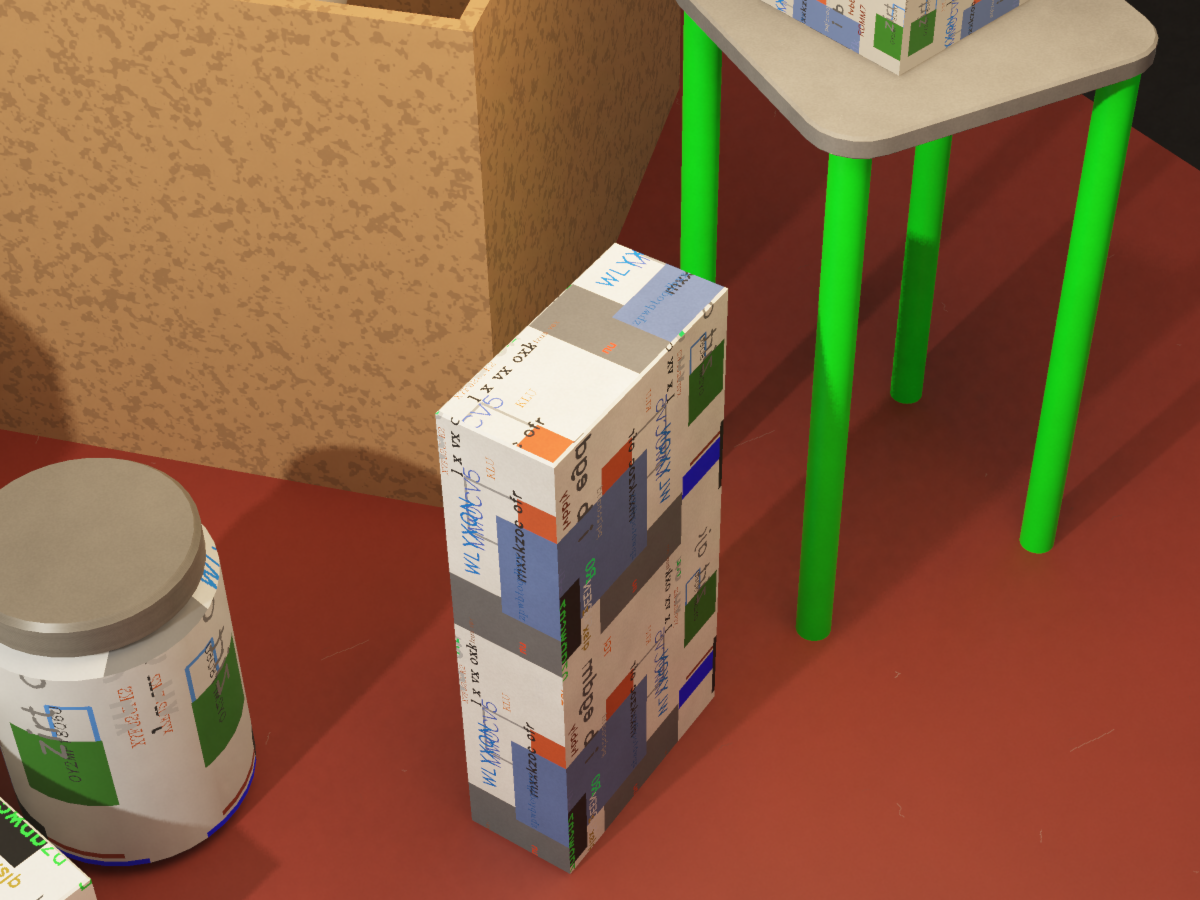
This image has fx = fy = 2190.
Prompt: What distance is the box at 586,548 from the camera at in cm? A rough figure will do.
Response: 64 centimetres

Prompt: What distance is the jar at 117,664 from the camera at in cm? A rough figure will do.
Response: 66 centimetres

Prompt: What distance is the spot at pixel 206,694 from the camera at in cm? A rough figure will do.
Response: 70 centimetres

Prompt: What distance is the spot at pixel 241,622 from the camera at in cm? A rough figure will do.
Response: 81 centimetres

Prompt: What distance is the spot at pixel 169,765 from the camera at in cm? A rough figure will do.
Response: 70 centimetres

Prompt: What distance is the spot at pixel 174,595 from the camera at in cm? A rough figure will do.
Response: 66 centimetres

